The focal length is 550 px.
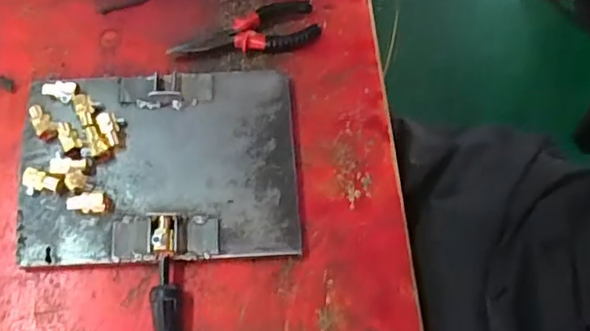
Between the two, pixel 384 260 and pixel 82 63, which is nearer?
pixel 384 260

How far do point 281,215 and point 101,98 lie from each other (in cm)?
21.5

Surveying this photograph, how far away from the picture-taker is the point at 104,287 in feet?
1.584

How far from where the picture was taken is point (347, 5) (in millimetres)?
628

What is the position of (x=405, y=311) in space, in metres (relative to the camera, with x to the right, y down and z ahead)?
(0.098, 0.129, 0.482)

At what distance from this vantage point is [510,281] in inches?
18.67

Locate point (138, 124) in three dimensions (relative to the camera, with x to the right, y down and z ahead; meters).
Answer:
(-0.153, -0.040, 0.532)

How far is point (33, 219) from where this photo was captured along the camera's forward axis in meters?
0.489

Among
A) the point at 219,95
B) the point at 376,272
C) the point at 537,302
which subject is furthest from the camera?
the point at 219,95

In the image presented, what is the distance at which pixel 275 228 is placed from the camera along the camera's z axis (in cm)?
49.5

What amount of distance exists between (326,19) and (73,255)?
360 millimetres

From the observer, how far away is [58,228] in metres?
0.488

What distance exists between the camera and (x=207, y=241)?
0.485 metres

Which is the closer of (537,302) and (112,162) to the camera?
(537,302)

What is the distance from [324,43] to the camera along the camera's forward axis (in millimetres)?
607

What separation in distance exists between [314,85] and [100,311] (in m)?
0.306

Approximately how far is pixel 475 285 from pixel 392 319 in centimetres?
8.4

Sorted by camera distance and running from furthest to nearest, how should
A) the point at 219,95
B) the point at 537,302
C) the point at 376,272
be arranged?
the point at 219,95
the point at 376,272
the point at 537,302

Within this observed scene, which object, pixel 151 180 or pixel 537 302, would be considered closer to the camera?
pixel 537 302

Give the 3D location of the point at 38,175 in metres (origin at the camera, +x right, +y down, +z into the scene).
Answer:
(-0.233, 0.009, 0.490)

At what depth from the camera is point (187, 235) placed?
1.602 feet

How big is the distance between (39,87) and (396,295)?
0.403 meters

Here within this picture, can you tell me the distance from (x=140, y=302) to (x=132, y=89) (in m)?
0.211
